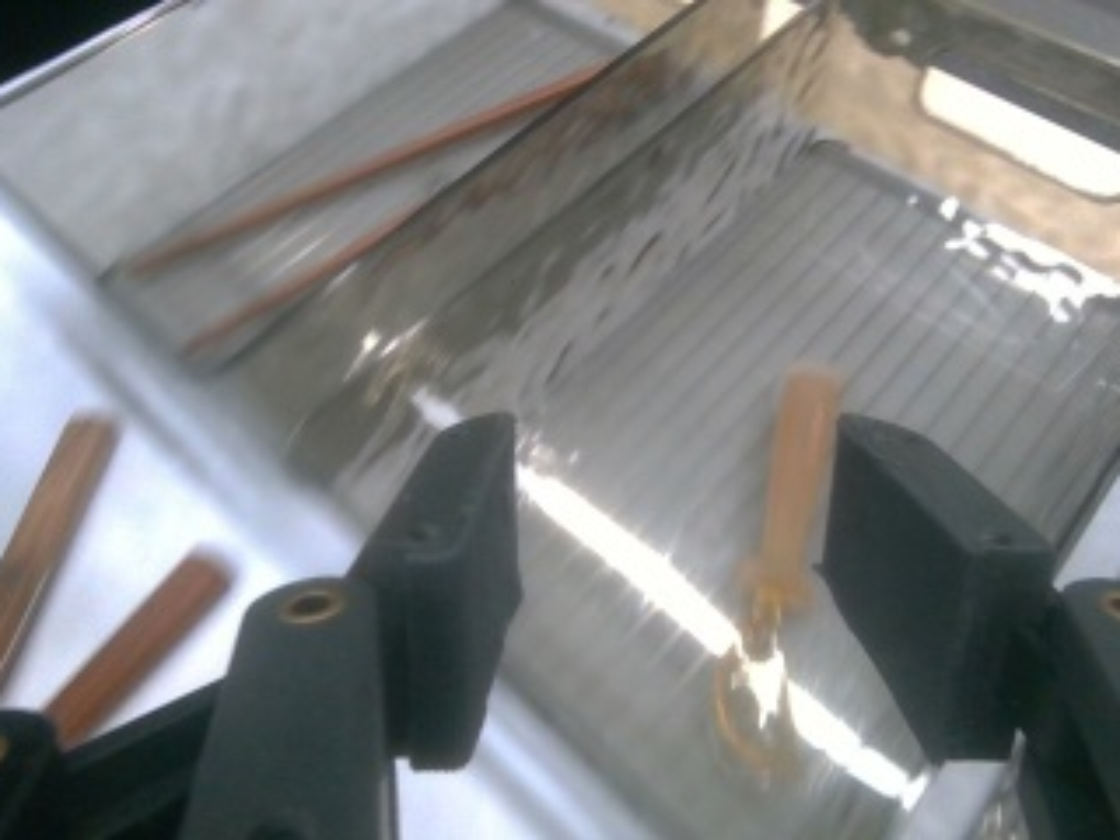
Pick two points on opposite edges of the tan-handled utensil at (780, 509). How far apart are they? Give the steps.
Physical size ≈ 12.5 cm
Opposite edges: (750, 769), (797, 369)
Size in pixels = √((797 - 750)² + (769 - 369)²) = 403 px
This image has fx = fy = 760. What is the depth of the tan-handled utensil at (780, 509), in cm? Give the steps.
Distance = focal length · physical size / size in pixels = 760 · 12.5 / 403 = 23.6 cm
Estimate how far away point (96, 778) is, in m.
0.059
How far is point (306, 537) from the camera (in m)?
0.252
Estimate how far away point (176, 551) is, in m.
0.251
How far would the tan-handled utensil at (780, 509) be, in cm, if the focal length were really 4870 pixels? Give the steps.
Distance = focal length · physical size / size in pixels = 4870 · 12.5 / 403 = 151.1 cm
